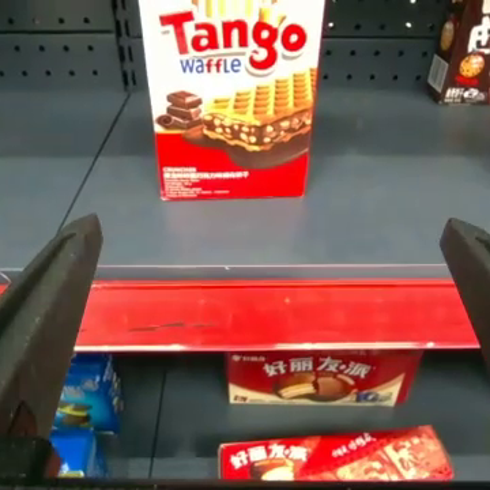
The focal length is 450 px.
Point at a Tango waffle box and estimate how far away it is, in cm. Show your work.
Pixel: (232, 95)
Edges: (150, 100), (315, 100)
Size in pixels = 315 - 150 = 165 px
True size ≈ 9.7 cm
Distance = focal length * true size / size in pixels = 450 * 9.7 / 165 = 26.5 cm
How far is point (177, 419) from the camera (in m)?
0.638
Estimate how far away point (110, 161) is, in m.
0.353
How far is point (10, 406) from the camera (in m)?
0.073
